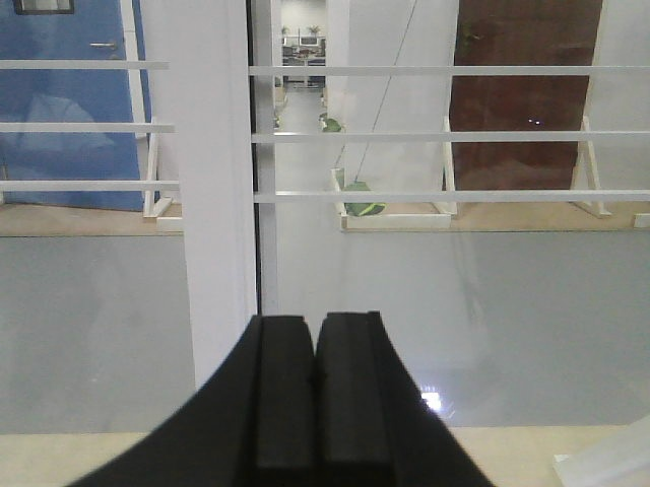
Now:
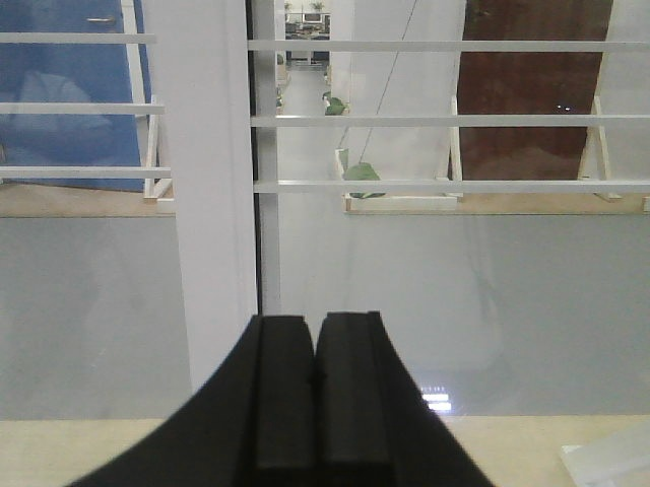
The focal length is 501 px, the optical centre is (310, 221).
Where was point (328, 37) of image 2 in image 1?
[324, 61]
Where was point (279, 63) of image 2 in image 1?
[277, 85]
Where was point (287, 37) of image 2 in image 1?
[285, 60]
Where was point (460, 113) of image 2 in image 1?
[453, 130]
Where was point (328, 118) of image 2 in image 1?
[324, 135]
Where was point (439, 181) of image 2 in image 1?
[430, 191]
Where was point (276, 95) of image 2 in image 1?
[274, 116]
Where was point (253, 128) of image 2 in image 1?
[253, 144]
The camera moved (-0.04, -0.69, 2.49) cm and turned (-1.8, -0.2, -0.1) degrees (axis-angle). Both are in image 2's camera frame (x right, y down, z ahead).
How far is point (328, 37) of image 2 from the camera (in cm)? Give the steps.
Match in image 1: (324, 61)
Lens distortion: small
Without the rotation = (324, 61) rotated by (1.8, 0.2, 0.1) degrees = (326, 43)
Disparity in y = 43 - 37 = 6 px, too small to triangulate
Estimated depth ~ 47.3 cm
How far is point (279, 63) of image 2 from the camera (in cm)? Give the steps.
Match in image 1: (277, 85)
Lens distortion: small
Without the rotation = (277, 85) rotated by (1.8, 0.2, 0.1) degrees = (279, 68)
Disparity in y = 68 - 63 = 5 px, too small to triangulate
Estimated depth ~ 48.7 cm
